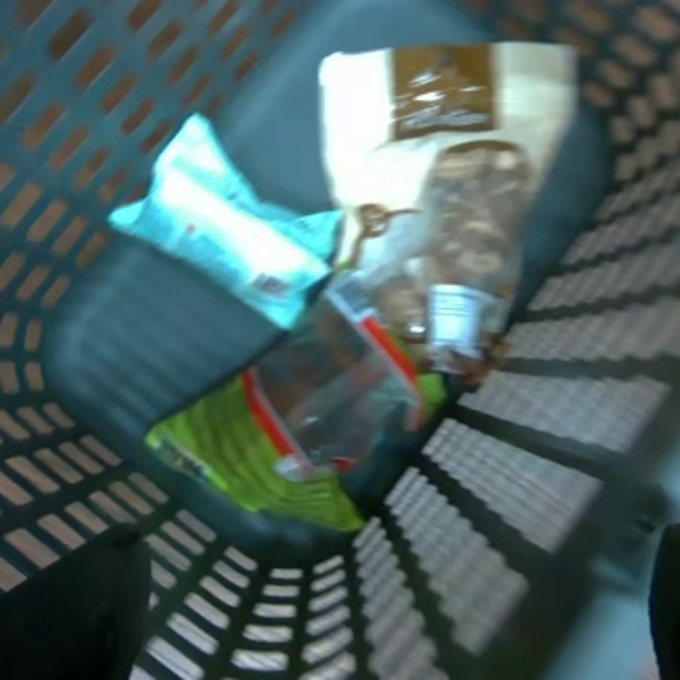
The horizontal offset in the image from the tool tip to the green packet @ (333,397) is 32 millimeters left.
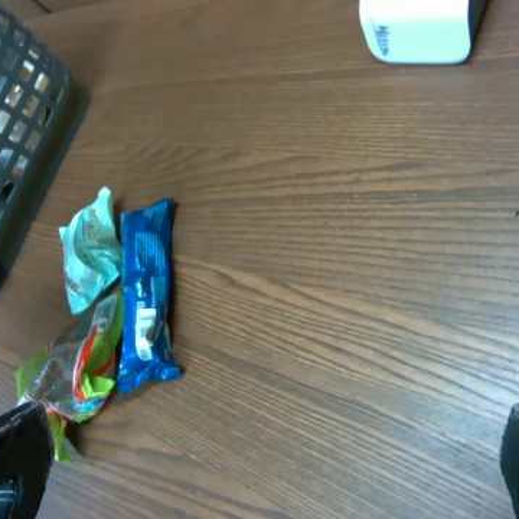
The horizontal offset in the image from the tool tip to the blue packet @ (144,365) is 114 millimeters left.
